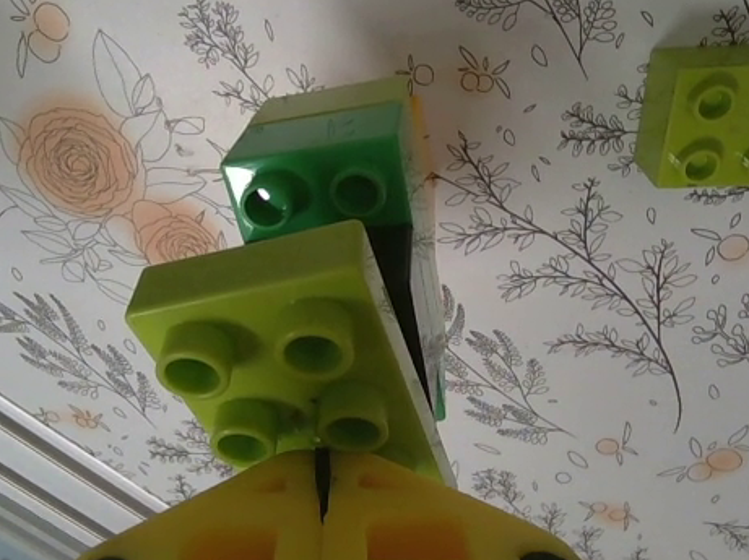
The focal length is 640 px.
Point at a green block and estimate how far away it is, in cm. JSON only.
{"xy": [725, 111], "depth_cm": 14.8}
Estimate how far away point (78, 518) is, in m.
0.297
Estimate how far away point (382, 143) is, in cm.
11.1
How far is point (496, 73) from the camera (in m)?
0.172
